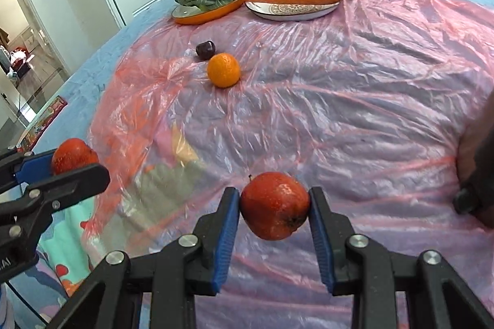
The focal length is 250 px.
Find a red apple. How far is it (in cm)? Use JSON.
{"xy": [274, 203], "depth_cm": 10.5}
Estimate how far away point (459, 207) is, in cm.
15.5
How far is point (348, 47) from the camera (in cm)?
29.9
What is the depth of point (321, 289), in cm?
14.6
